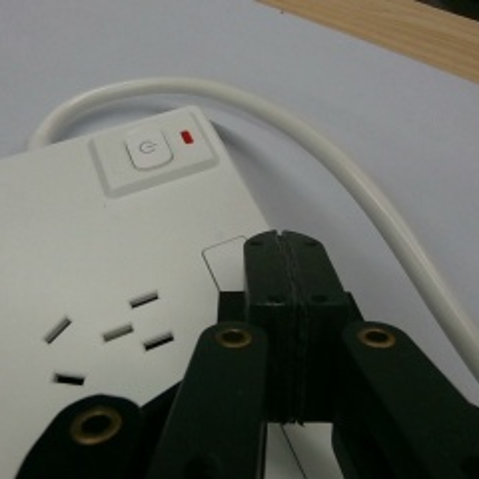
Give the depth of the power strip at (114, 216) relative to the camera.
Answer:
13.1 cm
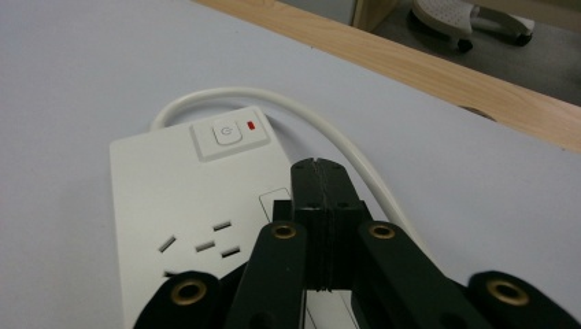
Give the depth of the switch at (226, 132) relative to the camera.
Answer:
16.0 cm
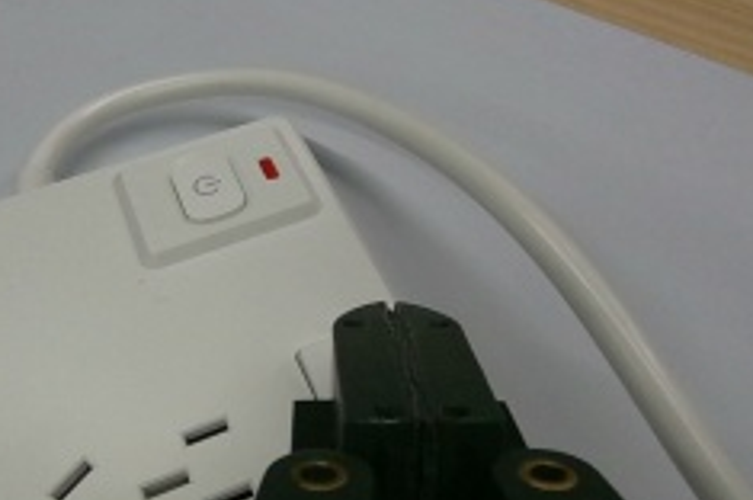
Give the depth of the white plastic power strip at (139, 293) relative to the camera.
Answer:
13.4 cm
